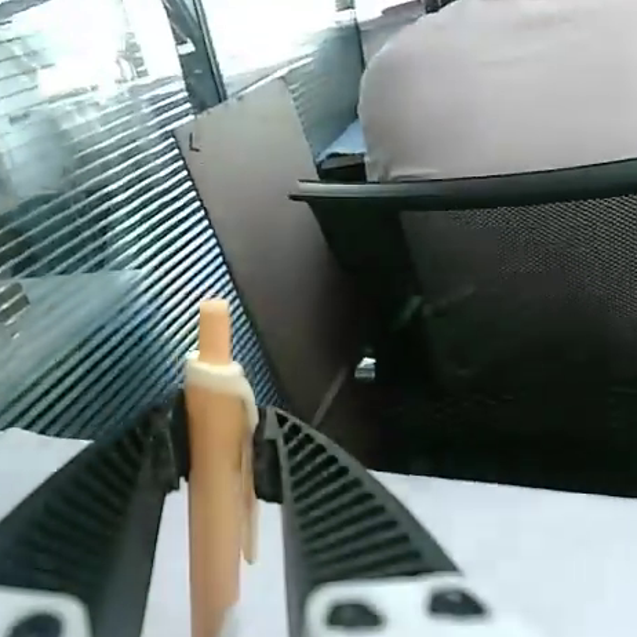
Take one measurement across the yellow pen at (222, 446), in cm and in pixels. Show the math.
True size ≈ 7.9 cm
Opposite edges: (218, 298), (227, 622)
Size in pixels = sqrt((227 - 218)^2 + (622 - 298)^2) = 324 px
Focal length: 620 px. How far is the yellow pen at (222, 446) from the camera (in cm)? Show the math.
Distance = focal length * true size / size in pixels = 620 * 7.9 / 324 = 15.1 cm
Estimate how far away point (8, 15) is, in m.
0.838
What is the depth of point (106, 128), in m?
0.981
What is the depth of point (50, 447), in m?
0.690
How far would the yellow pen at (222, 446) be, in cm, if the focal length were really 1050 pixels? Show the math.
Distance = focal length * true size / size in pixels = 1050 * 7.9 / 324 = 25.6 cm
